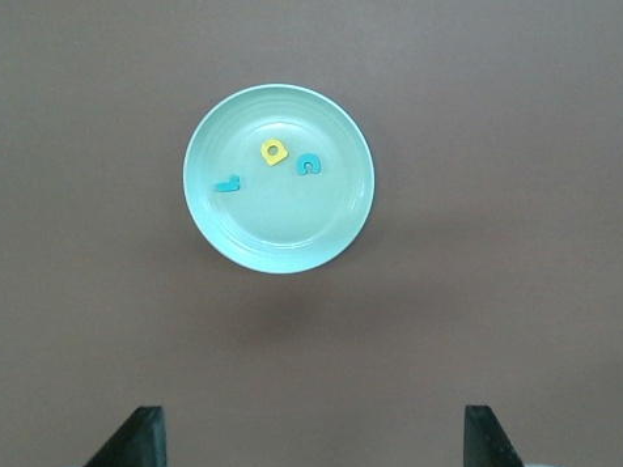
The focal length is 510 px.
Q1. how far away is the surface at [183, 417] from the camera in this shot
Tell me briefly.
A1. The camera sees the surface at [183, 417] at a depth of 62.3 cm.

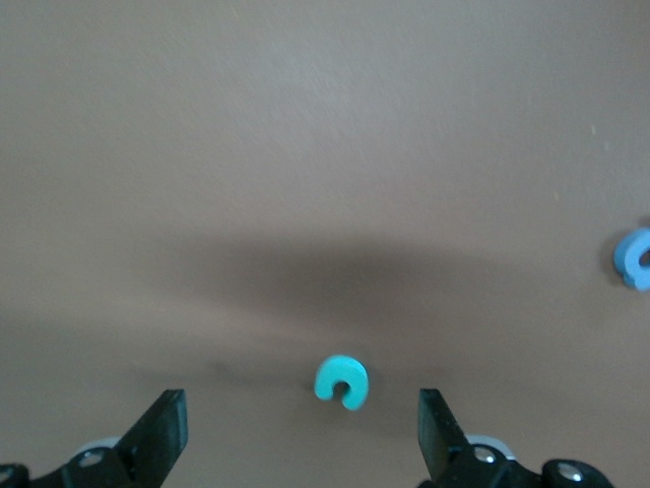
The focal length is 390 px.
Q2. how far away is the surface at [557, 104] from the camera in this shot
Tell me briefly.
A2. The camera sees the surface at [557, 104] at a depth of 17.1 cm.

